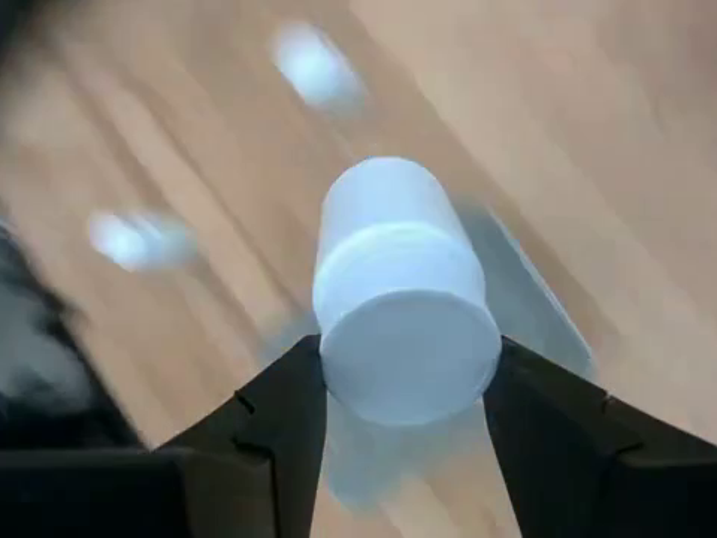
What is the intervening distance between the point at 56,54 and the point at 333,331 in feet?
1.81

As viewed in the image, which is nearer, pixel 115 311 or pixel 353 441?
pixel 353 441

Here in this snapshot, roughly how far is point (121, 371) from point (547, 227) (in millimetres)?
424

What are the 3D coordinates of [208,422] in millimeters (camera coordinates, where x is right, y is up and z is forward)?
(-21, -21, 66)

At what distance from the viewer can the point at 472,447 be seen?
0.37 m

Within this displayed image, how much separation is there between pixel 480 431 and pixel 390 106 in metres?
0.26

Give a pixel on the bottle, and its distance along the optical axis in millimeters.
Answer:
(401, 299), 90 millimeters

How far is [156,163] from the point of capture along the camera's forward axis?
0.46 meters

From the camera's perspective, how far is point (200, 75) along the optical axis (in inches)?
17.04

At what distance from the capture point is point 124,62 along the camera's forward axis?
18.13 inches

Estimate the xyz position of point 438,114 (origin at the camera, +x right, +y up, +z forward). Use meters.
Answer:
(0.060, 0.117, 0.365)

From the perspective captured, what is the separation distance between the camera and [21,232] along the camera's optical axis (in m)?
0.52

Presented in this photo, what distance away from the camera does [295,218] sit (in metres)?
0.41

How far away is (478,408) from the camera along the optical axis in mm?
365

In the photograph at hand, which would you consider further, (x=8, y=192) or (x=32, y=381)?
(x=32, y=381)

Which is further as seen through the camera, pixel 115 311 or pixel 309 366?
pixel 115 311

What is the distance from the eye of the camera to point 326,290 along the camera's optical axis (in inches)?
4.11

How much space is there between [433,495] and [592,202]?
254mm
